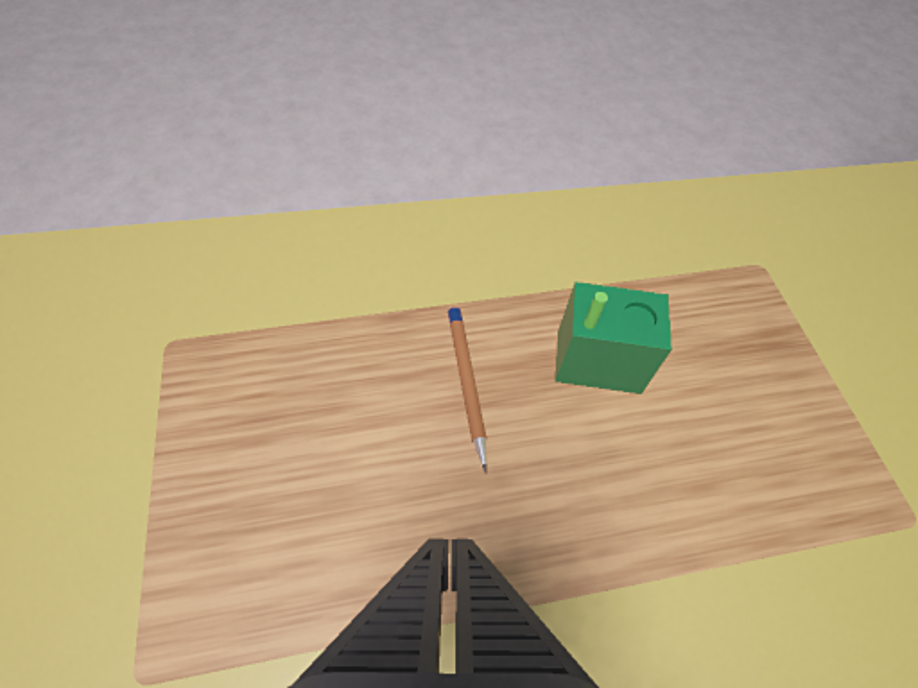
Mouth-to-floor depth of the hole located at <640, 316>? 0.5cm
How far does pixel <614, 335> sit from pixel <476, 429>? 11.3cm
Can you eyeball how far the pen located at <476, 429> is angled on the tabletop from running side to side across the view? 81 degrees
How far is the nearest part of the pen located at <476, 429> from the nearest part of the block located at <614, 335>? 6.0cm
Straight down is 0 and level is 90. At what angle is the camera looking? 32 degrees
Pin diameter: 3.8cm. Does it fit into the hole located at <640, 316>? no
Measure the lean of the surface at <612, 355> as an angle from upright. 0 degrees
